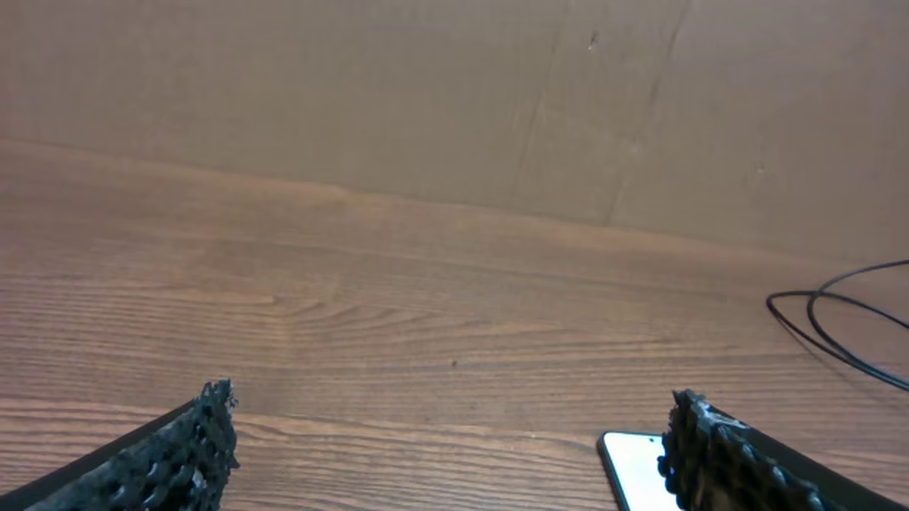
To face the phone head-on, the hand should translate 0.118 metres right and 0.180 metres down.
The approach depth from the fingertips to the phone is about 0.150 metres.
